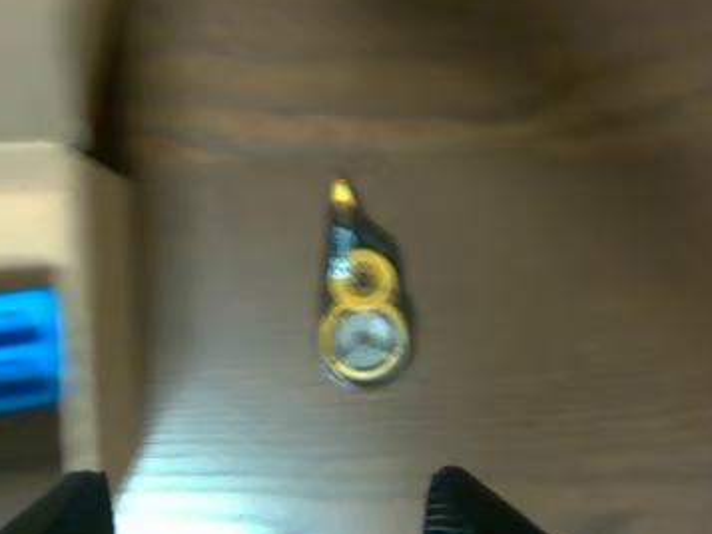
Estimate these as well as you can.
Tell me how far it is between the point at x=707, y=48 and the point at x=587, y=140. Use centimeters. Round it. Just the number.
7
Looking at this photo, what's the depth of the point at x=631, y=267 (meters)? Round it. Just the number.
0.34
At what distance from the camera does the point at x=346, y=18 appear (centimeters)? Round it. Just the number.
31
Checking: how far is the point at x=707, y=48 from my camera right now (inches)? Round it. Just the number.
13
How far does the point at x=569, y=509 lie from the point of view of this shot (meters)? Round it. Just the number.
0.34
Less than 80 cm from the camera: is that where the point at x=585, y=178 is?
Yes
